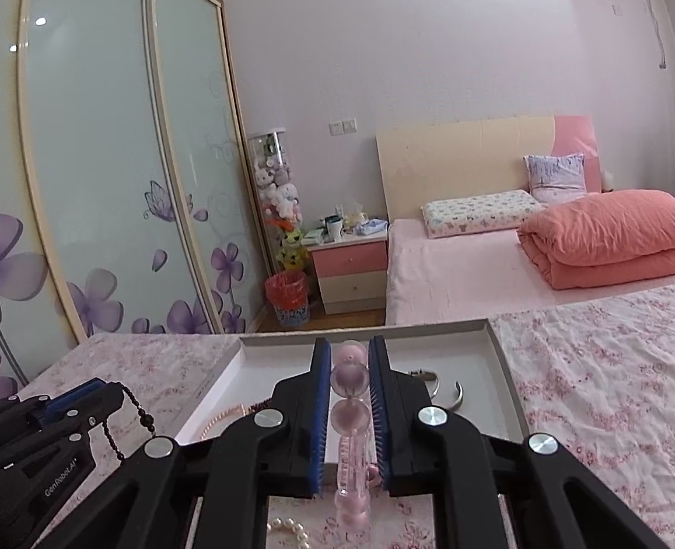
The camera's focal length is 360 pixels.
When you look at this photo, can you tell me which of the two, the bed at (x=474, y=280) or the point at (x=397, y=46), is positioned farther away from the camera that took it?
The point at (x=397, y=46) is deeper.
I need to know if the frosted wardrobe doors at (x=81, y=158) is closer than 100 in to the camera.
yes
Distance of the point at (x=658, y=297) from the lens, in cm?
That's 37.2 cm.
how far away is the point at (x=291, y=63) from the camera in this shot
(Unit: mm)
I'd say 2053 mm.
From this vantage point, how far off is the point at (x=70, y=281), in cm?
Roughly 94.4 cm.
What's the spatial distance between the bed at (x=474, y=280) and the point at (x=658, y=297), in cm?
approx 90.4 cm
